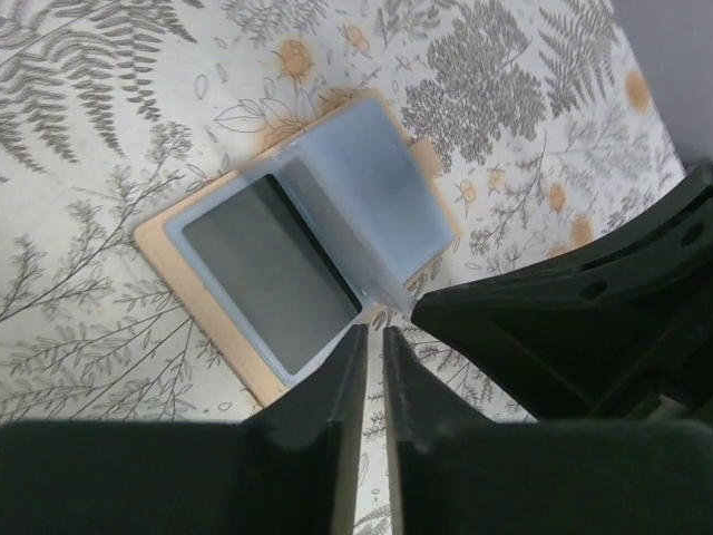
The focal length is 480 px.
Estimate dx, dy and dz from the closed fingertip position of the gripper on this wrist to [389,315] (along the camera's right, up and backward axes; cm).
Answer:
(1.3, -0.7, -12.4)

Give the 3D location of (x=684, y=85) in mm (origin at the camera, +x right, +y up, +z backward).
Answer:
(350, 195, -489)

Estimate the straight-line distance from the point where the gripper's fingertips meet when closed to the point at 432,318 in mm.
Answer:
56

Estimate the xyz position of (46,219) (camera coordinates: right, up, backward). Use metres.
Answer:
(-0.123, 0.019, -0.196)

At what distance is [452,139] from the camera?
1.026ft

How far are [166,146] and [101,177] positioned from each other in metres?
0.031

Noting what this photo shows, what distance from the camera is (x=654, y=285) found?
0.430ft

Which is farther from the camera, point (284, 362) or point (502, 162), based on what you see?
point (502, 162)

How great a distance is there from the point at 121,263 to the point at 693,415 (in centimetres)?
21.7

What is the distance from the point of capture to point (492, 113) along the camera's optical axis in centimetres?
33.4

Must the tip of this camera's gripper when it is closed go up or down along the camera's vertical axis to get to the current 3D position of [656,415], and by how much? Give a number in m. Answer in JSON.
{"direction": "down", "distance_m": 0.026}

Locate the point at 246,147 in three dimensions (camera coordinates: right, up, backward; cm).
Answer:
(-5.4, 5.9, -24.1)

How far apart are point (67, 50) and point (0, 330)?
11.7 cm

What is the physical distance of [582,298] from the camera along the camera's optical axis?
15.1 cm

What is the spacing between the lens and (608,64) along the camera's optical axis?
0.419 m

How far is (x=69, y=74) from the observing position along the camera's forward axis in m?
0.206

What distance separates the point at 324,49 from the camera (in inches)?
10.63

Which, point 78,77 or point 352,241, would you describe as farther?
point 352,241

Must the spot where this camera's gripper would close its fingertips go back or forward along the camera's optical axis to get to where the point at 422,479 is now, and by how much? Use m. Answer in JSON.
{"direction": "back", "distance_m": 0.105}

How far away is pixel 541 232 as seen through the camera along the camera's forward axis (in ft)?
1.144

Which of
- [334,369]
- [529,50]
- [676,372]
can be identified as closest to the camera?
[334,369]

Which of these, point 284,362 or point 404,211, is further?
point 404,211

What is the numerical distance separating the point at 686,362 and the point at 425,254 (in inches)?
6.21

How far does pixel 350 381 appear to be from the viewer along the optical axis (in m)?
0.096

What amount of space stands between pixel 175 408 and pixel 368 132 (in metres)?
0.168

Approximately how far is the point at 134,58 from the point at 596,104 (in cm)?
36.0

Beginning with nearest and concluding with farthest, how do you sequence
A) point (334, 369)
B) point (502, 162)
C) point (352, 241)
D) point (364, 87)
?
point (334, 369) → point (352, 241) → point (364, 87) → point (502, 162)
